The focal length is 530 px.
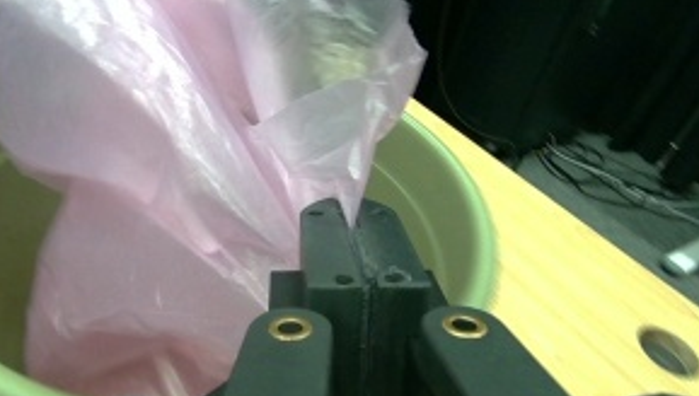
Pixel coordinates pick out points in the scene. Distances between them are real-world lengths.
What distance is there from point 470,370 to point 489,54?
69.46 inches

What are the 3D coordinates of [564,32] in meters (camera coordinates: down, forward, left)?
(-0.484, 1.602, -0.622)

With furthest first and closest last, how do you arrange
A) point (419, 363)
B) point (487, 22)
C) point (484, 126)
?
point (484, 126) > point (487, 22) > point (419, 363)

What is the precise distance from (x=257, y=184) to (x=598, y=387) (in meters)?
0.385

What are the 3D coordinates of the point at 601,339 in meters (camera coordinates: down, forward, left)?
(0.118, 0.457, -0.207)

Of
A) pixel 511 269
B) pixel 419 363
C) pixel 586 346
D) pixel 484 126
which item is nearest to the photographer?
pixel 419 363

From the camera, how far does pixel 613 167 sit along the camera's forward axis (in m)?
2.106

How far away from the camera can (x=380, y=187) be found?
274 mm

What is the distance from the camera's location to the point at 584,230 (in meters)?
0.578

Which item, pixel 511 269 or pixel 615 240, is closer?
pixel 511 269

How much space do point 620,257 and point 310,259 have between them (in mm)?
546

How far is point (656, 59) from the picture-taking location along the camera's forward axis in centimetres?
205.5

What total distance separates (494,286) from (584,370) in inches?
11.69

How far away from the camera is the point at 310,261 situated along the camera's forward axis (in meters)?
0.085

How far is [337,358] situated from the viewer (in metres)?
0.079

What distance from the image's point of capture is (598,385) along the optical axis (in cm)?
41.8

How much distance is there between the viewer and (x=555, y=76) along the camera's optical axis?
1.732 metres

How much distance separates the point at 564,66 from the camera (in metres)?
1.723

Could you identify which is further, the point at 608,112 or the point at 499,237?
the point at 608,112

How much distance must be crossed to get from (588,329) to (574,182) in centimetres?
163.2

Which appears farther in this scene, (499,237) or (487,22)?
(487,22)

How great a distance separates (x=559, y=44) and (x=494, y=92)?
23.7cm

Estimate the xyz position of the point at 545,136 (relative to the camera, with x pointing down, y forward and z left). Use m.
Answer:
(-0.226, 2.010, -0.711)
